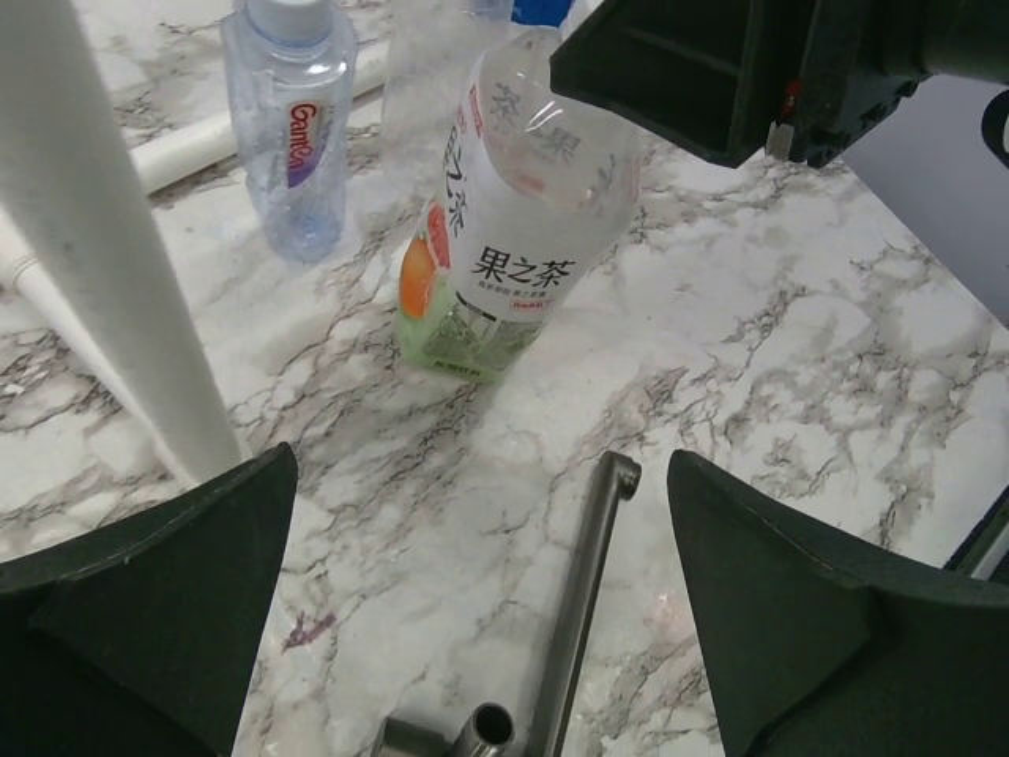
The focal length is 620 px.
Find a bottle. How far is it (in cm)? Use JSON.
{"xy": [289, 48], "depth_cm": 24.5}
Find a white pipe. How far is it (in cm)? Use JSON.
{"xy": [71, 193], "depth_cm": 11.1}
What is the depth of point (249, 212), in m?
0.396
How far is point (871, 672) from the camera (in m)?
0.066
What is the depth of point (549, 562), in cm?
35.0
